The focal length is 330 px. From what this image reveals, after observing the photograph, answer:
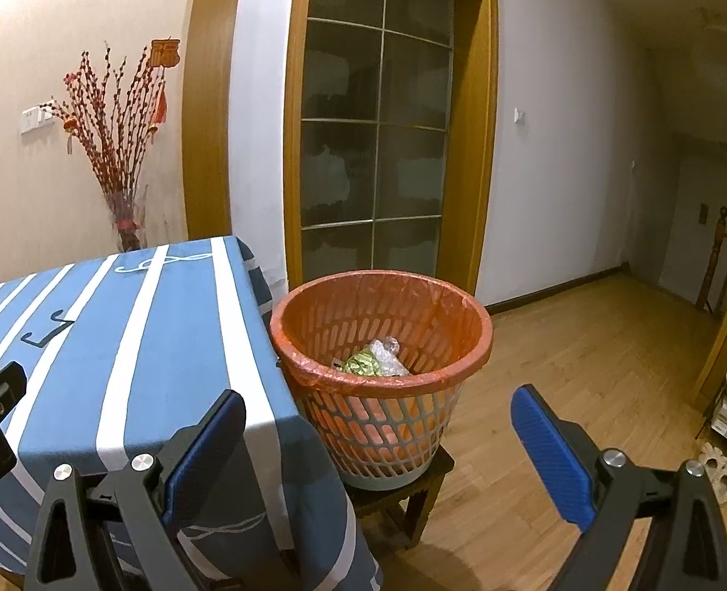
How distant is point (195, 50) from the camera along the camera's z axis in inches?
29.84

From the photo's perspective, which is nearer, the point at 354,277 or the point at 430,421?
the point at 430,421

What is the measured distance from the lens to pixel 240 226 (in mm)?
1116

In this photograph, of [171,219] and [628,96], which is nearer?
[171,219]

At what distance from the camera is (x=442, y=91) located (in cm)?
153.1

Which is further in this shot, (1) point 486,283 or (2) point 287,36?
(1) point 486,283

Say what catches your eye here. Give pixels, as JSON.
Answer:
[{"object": "orange trash basket", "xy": [381, 372]}, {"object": "glass-paned door", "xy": [375, 152]}]

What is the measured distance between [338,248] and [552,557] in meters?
1.601

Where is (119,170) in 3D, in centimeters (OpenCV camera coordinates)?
(-60.3, -30.3, 60.7)

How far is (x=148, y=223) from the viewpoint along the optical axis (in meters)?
0.954

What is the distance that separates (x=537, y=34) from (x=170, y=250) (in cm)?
215.8

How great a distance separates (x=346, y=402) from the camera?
0.337 m

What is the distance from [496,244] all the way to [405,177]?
639 mm

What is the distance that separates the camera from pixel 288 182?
112.0 cm

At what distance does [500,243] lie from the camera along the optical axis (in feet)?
5.853

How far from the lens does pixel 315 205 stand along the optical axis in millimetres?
1518

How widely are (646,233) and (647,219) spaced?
0.626 ft

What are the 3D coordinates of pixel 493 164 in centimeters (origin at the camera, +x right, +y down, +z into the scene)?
(67.2, -68.5, 153.5)
